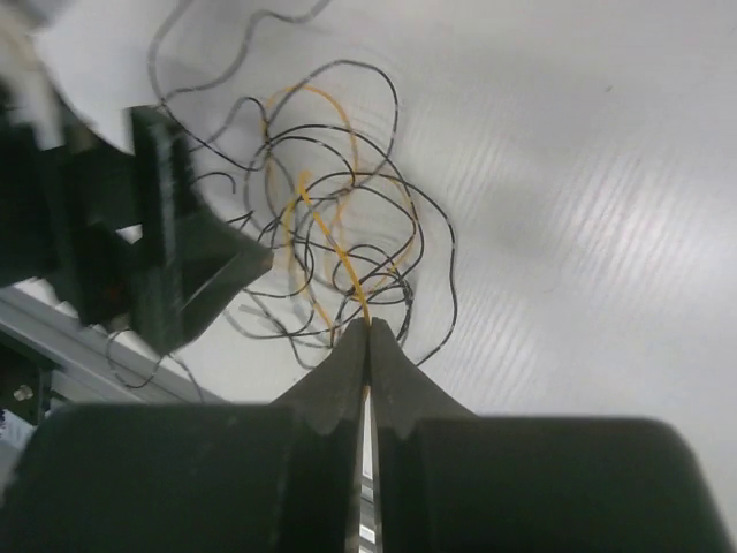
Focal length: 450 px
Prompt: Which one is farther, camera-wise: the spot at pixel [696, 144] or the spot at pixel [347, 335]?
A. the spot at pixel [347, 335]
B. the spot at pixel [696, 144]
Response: B

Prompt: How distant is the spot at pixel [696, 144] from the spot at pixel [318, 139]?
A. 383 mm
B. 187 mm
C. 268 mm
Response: B

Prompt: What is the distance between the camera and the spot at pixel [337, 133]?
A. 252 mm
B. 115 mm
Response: A

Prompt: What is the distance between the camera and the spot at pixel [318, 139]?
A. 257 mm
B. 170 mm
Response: A

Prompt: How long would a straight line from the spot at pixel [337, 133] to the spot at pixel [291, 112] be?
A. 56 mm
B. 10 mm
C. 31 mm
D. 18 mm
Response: C

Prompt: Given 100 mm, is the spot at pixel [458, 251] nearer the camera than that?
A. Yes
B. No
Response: B

